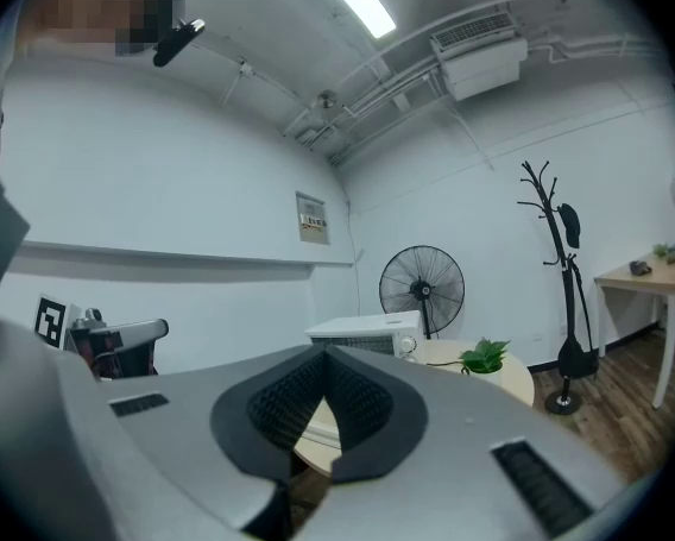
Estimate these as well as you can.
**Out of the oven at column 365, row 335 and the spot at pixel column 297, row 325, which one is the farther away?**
spot at pixel column 297, row 325

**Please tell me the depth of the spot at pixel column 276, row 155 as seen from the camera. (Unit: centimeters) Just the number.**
163.6

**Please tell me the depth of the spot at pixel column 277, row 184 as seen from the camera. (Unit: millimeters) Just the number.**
1584

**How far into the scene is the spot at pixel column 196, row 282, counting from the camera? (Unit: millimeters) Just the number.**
1057

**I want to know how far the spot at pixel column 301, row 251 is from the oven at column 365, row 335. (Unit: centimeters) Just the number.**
122.0

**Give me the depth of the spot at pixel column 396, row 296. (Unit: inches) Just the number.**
65.9

